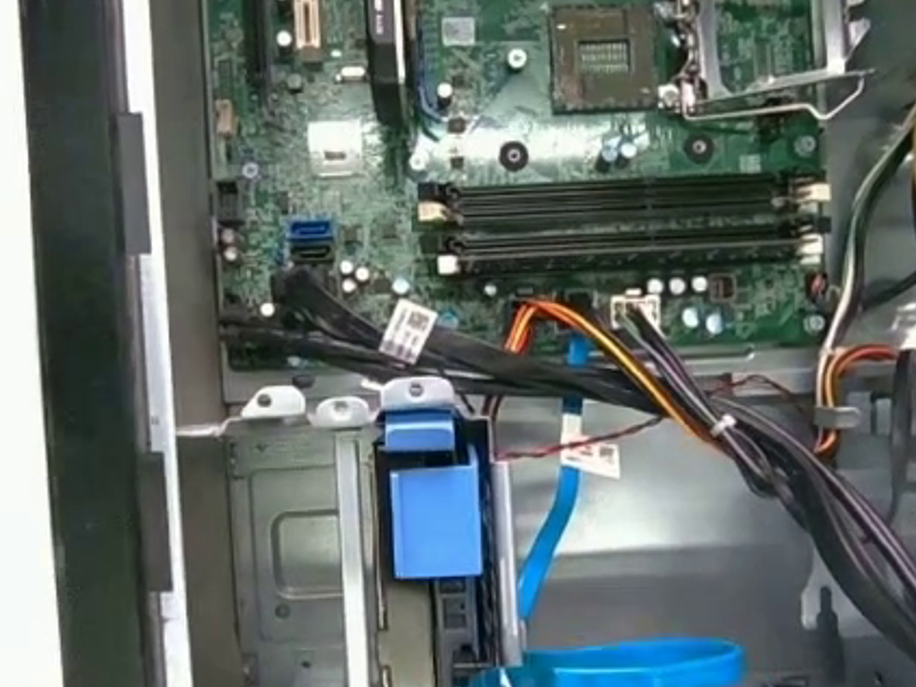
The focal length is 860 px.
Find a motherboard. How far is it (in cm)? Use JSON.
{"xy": [453, 131], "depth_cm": 34.2}
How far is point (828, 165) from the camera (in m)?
0.355
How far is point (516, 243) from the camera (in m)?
0.335
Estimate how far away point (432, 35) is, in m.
0.343
